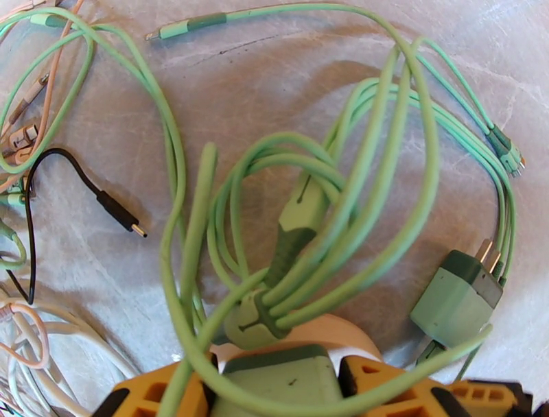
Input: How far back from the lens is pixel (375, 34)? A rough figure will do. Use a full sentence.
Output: Measured from the camera, pixel (375, 34) is 12 cm away.
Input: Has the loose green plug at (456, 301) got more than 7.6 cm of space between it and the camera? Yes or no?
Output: yes
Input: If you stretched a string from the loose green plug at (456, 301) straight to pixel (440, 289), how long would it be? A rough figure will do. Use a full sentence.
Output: The estimated distance from pixel (440, 289) to the loose green plug at (456, 301) is 1 cm.
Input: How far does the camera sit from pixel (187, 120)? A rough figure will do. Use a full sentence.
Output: Pixel (187, 120) is at a depth of 12 cm.
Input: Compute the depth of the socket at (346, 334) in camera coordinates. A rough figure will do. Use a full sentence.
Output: The socket at (346, 334) sits 12 cm from the camera.
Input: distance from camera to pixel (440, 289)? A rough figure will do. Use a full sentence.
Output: As far as I can tell, pixel (440, 289) is 12 cm from the camera.
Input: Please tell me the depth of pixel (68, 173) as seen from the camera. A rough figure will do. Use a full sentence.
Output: Seen from the camera, pixel (68, 173) lies at a depth of 11 cm.
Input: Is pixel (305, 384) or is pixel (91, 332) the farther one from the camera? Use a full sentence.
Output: Of the two, pixel (305, 384) and pixel (91, 332), the farther is pixel (91, 332).
